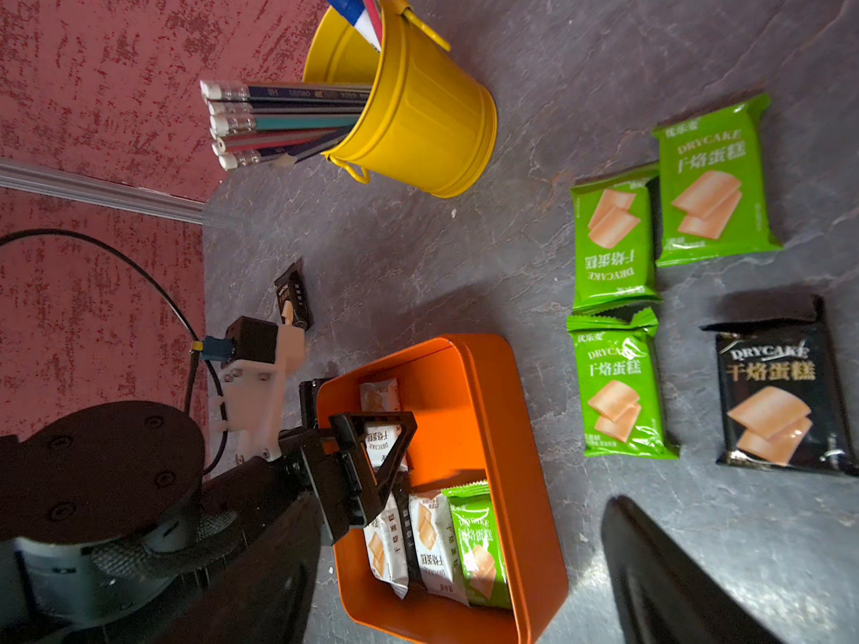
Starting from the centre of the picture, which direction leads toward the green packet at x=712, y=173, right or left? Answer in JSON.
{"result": "right"}
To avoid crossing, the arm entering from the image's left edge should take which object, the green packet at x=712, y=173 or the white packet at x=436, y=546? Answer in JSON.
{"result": "the white packet"}
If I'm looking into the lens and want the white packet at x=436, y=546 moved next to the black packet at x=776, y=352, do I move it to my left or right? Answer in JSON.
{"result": "left"}
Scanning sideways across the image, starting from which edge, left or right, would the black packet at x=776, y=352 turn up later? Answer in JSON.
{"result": "left"}
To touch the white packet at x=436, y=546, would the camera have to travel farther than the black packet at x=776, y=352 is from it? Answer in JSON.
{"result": "yes"}
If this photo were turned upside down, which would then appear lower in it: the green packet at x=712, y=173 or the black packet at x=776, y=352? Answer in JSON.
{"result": "the green packet"}
